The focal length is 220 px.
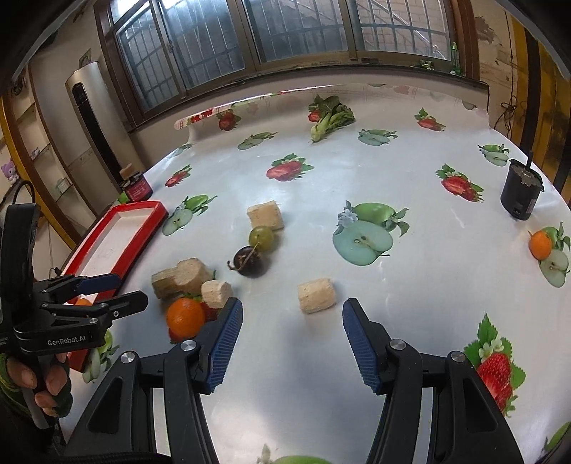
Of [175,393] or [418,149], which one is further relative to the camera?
[418,149]

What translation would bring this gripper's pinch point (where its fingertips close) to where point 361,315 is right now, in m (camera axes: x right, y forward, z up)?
(0.032, -0.032, 0.003)

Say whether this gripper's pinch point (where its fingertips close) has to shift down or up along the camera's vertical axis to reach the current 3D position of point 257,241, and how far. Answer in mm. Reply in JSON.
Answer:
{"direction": "up", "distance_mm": 41}

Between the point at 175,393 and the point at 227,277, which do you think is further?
the point at 227,277

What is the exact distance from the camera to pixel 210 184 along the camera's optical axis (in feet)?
1.17

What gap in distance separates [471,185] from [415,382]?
0.31 metres

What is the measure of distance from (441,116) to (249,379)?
2.066ft

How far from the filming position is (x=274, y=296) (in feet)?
0.62

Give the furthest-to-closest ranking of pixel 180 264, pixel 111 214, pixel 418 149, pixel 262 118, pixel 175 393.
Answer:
pixel 262 118 > pixel 111 214 > pixel 418 149 > pixel 180 264 > pixel 175 393

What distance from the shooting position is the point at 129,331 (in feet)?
0.62

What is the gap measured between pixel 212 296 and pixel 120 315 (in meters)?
0.09

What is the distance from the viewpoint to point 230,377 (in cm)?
14.7

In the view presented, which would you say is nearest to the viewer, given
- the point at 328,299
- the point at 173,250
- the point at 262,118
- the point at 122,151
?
the point at 328,299

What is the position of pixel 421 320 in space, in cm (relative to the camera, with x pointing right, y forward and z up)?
(10.3, 14.5, -5.9)

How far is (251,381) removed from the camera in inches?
5.61

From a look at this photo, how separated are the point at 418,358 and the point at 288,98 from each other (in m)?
0.58

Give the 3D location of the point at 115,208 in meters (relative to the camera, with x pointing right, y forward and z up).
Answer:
(-0.383, 0.361, 0.082)

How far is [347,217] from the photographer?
0.771 ft

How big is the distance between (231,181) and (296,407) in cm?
32.8

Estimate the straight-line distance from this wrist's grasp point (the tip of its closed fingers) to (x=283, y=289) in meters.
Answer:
0.06

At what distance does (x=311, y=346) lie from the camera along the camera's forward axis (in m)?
0.15

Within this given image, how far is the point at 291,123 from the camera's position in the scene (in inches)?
19.10

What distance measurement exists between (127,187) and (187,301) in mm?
363

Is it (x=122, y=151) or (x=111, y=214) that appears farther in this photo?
(x=122, y=151)

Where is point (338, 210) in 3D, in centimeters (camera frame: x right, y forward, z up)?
(5.4, 24.5, 4.0)

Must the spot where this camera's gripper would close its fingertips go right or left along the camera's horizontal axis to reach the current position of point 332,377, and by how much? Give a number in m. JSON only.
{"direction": "right", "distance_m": 0.028}

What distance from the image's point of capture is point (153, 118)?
4.515 ft
